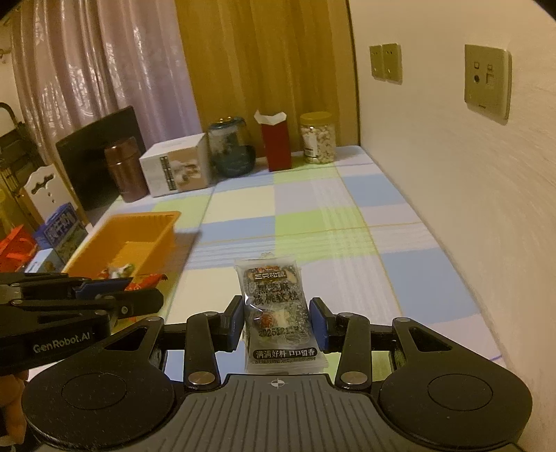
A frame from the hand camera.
Input: How far does the camera sit from the spot at pixel (95, 292)?
Output: 16.8 cm
Input: How far does the camera sit from the spot at pixel (278, 323)?
Output: 12.8 cm
Input: How far does the camera sit from the spot at pixel (170, 300)?
Output: 40.4 cm
Input: How far does the camera sit from the spot at pixel (359, 386)?
Output: 5.5 cm
Input: How far does the camera sit from the spot at pixel (200, 293)?
Output: 40.6 cm
Input: How far does the camera sit from the spot at pixel (354, 307)?
Output: 34.0 cm
Input: i need the depth for the spot at pixel (137, 78)
Output: 129.8 cm
